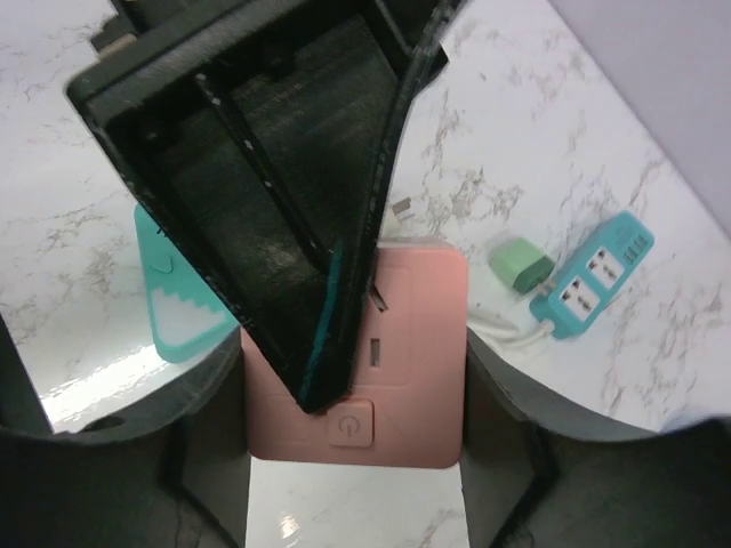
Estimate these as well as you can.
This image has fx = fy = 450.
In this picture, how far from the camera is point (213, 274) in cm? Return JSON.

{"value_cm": 9.8}

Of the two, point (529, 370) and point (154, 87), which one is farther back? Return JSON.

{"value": "point (529, 370)"}

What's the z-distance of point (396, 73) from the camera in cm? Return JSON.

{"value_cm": 9.6}

